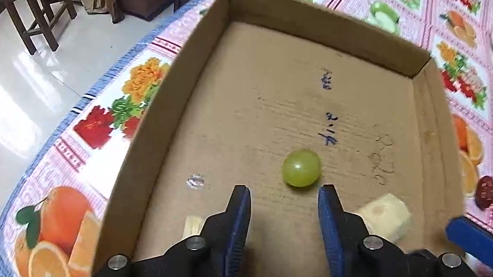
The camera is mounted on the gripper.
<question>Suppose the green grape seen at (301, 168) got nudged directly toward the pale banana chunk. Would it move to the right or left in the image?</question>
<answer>right</answer>
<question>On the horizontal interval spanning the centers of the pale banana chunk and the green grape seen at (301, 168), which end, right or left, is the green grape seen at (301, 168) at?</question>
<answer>left</answer>
